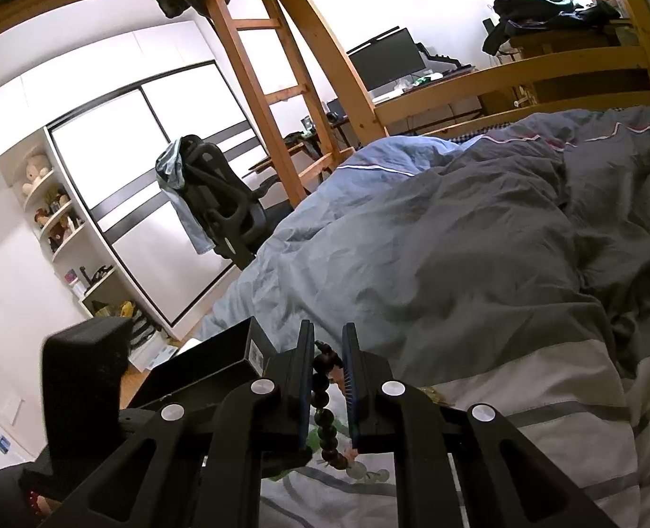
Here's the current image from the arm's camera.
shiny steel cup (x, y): not in the image
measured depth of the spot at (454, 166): 0.45 meters
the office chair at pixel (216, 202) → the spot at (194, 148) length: 0.33 meters
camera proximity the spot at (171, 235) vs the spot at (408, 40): the spot at (408, 40)
